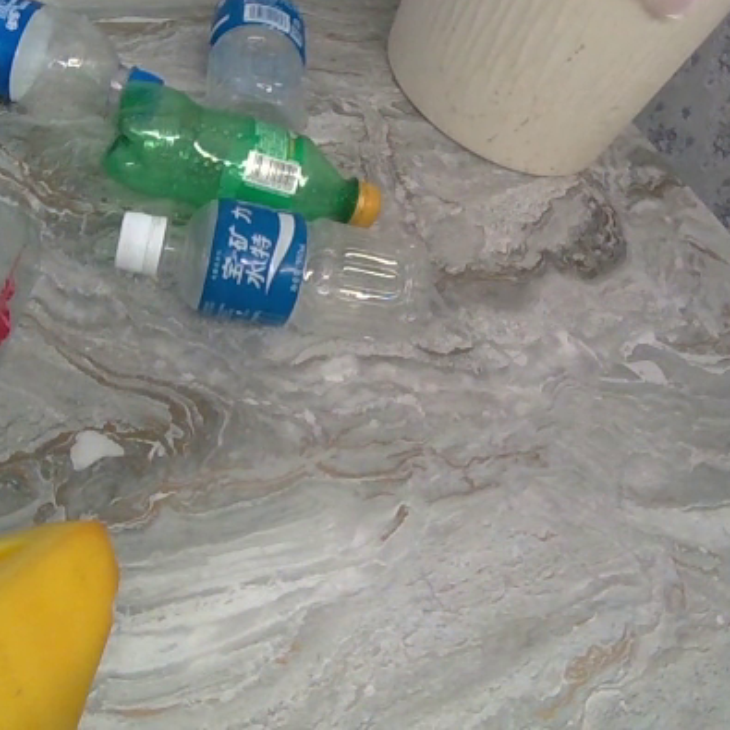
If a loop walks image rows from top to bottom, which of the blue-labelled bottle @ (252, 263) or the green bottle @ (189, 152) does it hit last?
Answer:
the blue-labelled bottle
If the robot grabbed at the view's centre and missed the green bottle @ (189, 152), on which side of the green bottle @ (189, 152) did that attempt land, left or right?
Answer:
right
